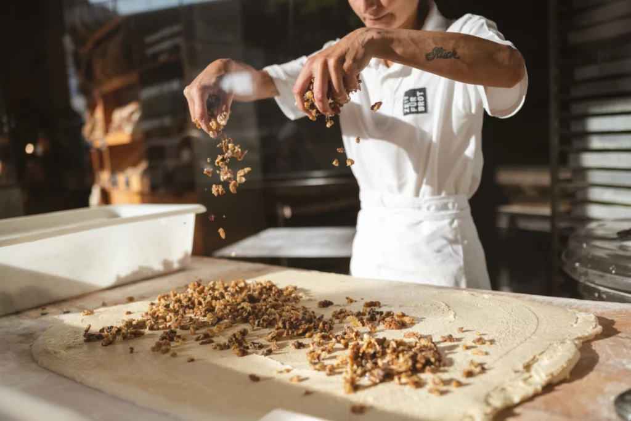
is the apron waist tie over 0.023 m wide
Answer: Yes.
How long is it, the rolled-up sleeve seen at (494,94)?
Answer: Somewhere around 0.25 m.
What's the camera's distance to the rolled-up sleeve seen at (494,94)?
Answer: 1.60 m from the camera.
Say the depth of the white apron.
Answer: It's about 1.74 m away.
